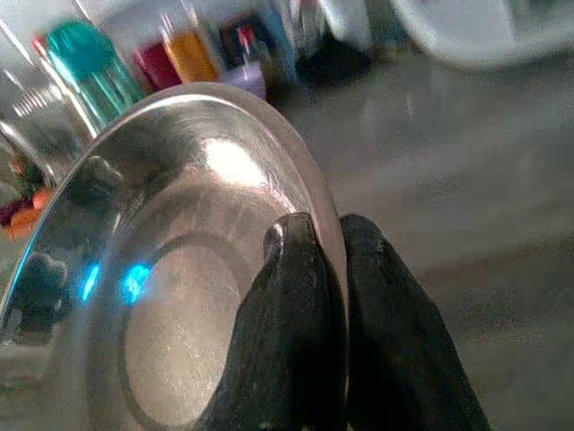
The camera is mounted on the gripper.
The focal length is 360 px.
the surface at [247, 48] depth from viewpoint:
52.2 centimetres
depth diff the surface at [564, 206] - the surface at [188, 91]:
3.0 centimetres
depth of the surface at [349, 305]:
6.7 centimetres
estimated 3D distance, the surface at [247, 48] to the surface at [188, 91]:
43.7 centimetres
range to the surface at [118, 301]:
16.6 centimetres
the surface at [527, 92] distance from viewpoint:
24.9 centimetres
camera-to-surface at [170, 272] distance:
15.5 centimetres
direct distance the surface at [118, 301]–the surface at [170, 272]:
3.3 centimetres
